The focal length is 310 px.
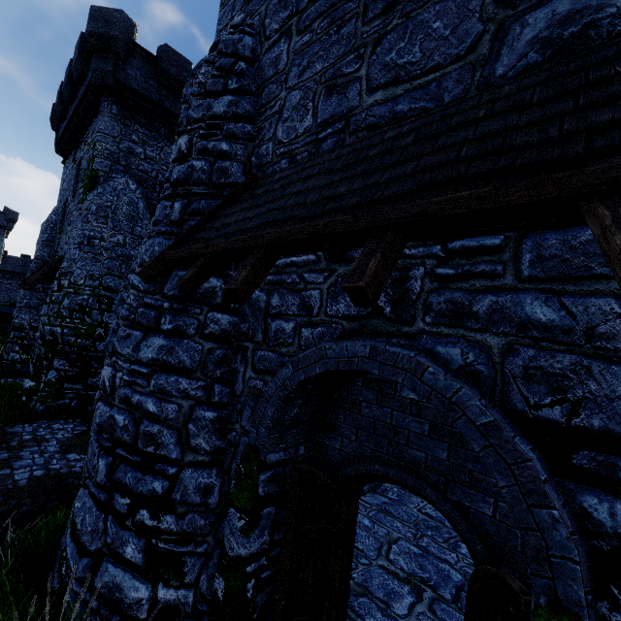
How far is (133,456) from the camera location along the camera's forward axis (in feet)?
14.6

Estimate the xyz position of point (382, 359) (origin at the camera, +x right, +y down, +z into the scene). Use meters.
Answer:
(0.67, 0.46, 2.90)

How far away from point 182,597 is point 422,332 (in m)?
4.58

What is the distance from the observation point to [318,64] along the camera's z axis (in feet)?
13.7

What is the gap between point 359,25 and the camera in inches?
148

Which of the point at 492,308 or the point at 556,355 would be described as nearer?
the point at 556,355

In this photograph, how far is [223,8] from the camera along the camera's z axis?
6.48 m

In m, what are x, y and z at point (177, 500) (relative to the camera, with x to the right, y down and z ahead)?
(-1.83, 2.60, 4.25)

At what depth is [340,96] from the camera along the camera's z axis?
3.83 m

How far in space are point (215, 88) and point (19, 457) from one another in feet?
34.8

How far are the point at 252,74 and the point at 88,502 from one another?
7267mm

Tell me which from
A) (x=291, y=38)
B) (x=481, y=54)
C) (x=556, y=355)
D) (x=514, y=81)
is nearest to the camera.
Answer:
(x=556, y=355)

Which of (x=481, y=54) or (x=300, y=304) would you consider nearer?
(x=481, y=54)

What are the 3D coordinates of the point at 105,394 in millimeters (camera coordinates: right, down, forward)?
(-3349, 1370, 5066)

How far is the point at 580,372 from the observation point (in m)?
2.02

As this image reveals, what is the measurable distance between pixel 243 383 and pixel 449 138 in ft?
12.2

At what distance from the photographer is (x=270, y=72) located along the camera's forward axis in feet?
16.3

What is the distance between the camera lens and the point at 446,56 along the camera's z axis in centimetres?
294

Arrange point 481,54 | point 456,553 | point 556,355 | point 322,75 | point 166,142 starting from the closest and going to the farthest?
1. point 556,355
2. point 481,54
3. point 322,75
4. point 456,553
5. point 166,142

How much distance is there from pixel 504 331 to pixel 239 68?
586cm

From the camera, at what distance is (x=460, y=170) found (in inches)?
75.5

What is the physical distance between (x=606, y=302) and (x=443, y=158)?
1.39m

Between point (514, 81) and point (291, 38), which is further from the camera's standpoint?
point (291, 38)
